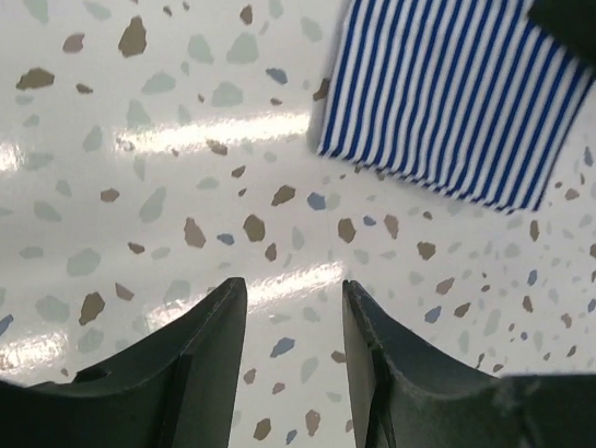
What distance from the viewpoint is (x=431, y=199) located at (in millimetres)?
347

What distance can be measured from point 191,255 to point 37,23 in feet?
0.52

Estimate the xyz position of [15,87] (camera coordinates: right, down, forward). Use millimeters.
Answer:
(-154, -75, 236)

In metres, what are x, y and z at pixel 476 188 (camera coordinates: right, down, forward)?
(0.133, -0.026, 0.312)

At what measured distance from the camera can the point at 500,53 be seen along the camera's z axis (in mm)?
284

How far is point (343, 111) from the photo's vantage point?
0.983ft

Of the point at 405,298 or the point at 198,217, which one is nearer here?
the point at 198,217

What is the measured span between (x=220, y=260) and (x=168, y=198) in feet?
0.17

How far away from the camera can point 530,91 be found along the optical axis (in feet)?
0.93

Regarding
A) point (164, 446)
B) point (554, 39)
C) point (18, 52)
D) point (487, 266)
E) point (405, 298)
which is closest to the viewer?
point (164, 446)

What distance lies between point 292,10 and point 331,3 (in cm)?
3.1

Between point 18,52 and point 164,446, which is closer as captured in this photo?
point 164,446

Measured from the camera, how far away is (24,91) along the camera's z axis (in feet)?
0.78

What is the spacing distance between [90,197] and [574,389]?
266 mm

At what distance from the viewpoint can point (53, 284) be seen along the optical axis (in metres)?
0.25

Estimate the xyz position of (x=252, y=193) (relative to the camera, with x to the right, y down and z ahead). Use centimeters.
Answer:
(-3.1, -2.1, 29.1)

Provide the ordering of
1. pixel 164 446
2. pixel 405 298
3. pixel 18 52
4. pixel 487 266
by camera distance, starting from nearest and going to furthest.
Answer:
pixel 164 446
pixel 18 52
pixel 405 298
pixel 487 266

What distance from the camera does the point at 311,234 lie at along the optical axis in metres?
0.31

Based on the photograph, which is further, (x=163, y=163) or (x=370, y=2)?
(x=370, y=2)

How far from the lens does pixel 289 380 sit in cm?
31.3

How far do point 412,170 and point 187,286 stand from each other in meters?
0.18

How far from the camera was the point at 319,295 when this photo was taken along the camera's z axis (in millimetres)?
316

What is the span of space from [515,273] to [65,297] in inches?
14.45
